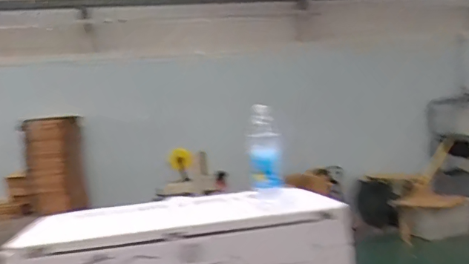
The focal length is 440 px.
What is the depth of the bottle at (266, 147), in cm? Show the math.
Edges: (259, 104), (269, 188)
Real size ≈ 20.6 cm
Apparent size = √((269 - 259)² + (188 - 104)²) = 85 px
Depth = focal length · real size / apparent size = 440 · 20.6 / 85 = 106.6 cm
